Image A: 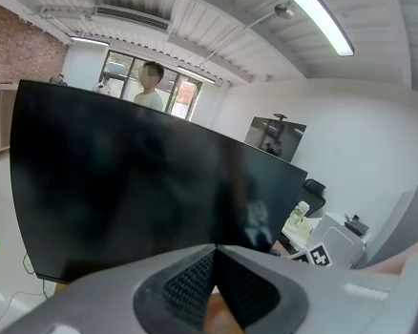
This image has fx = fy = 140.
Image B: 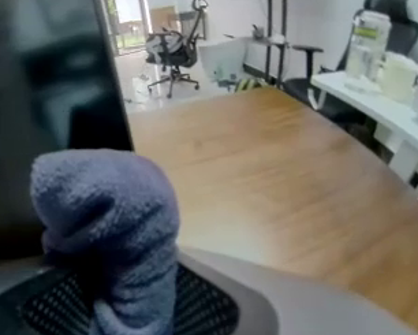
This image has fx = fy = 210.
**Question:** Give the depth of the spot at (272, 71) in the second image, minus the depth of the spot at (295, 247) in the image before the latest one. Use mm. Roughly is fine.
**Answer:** 1824 mm.

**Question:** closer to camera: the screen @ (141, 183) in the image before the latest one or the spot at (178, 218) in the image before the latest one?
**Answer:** The screen @ (141, 183) in the image before the latest one.

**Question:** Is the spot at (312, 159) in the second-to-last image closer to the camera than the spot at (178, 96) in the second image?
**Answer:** Yes.

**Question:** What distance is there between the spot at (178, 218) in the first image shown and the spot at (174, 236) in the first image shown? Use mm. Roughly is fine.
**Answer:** About 43 mm.

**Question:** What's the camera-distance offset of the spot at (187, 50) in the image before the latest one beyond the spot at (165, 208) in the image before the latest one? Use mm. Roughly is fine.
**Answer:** About 2779 mm.

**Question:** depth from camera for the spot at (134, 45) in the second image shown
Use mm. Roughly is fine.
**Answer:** About 4550 mm.

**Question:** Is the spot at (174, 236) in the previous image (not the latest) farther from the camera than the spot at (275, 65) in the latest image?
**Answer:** No.

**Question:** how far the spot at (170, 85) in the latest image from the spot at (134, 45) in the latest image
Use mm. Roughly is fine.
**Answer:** About 3190 mm.

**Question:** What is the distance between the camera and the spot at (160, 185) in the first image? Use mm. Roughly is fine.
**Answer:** About 220 mm.

